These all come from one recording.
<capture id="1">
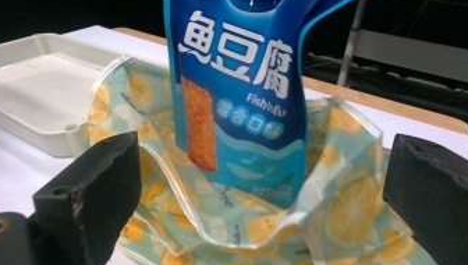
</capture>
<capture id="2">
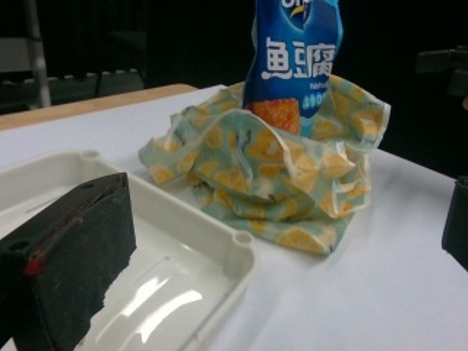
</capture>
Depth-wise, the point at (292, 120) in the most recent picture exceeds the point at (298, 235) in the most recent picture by 6.4 cm.
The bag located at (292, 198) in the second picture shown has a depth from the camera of 28.5 cm.
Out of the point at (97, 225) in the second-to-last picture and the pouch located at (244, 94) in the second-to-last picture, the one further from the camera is the pouch located at (244, 94) in the second-to-last picture.
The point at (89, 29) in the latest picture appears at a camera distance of 226.7 cm.
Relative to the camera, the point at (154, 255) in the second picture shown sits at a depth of 25.8 cm.
